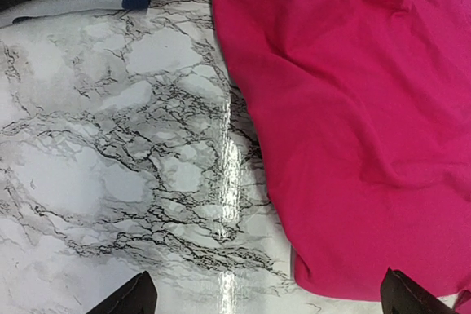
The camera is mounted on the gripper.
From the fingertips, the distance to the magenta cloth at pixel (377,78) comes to 22.3 centimeters.
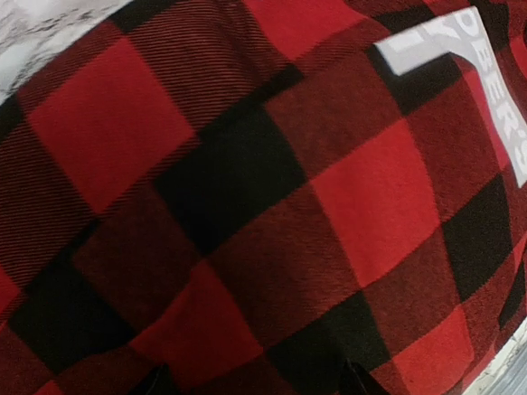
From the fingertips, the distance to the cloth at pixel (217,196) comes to 6.2 centimeters.
